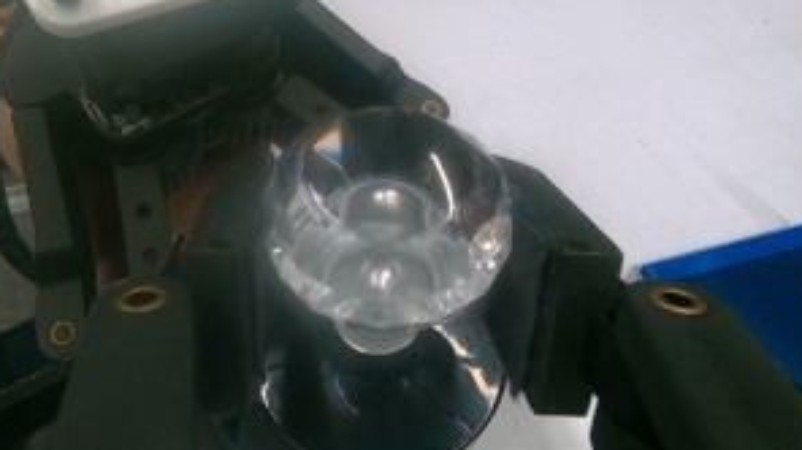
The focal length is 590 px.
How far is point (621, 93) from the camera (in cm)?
32.9
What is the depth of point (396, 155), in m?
0.083
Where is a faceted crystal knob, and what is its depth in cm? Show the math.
Position in the image: (388, 234)
Edge pixels: (304, 136), (470, 302)
Apparent size = √((470 - 304)² + (302 - 136)²) = 235 px
Real size ≈ 3.2 cm
Depth = focal length × real size / apparent size = 590 × 3.2 / 235 = 8.0 cm
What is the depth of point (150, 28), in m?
0.123
